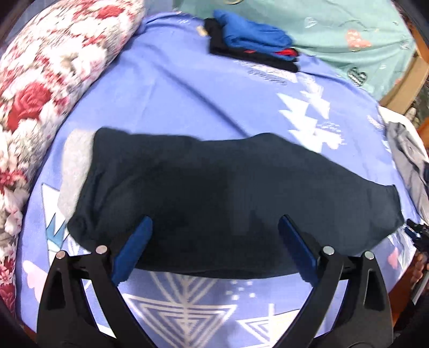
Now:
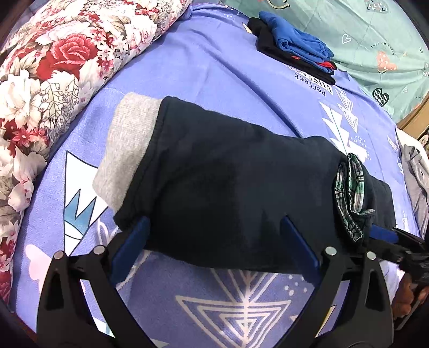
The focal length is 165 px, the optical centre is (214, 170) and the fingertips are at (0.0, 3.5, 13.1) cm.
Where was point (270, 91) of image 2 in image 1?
[215, 94]
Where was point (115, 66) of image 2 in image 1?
[72, 100]
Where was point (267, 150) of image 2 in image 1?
[194, 159]
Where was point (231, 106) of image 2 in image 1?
[173, 117]
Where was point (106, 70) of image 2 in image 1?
[63, 107]
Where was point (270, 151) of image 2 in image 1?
[197, 159]
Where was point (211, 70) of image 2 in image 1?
[157, 85]
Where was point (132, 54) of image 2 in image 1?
[86, 84]
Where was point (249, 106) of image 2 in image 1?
[190, 114]
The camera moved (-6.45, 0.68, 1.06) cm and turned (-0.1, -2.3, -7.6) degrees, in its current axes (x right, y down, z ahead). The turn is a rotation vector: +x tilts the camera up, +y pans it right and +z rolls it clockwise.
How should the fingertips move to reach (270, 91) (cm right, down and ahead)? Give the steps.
Same point in image 1: (215, 94)
Lens distortion: too large to triangulate
Estimated depth ≈ 24.7 cm
Right of the camera ≈ 9.6 cm
Down from the camera ≈ -13.5 cm
From the fingertips = (right, down, depth) − fingertips = (9.6, -13.5, 24.7) − (0.0, 3.5, 13.1) = (9.6, -17.0, 11.6) cm
Between the fingers? no
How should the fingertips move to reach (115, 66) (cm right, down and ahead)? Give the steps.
Same point in image 1: (72, 100)
Lens distortion: too large to triangulate
Estimated depth ≈ 17.8 cm
Right of the camera ≈ -14.7 cm
Down from the camera ≈ -15.6 cm
From the fingertips = (right, down, depth) − fingertips = (-14.7, -15.6, 17.8) − (0.0, 3.5, 13.1) = (-14.7, -19.1, 4.7) cm
Between the fingers? no
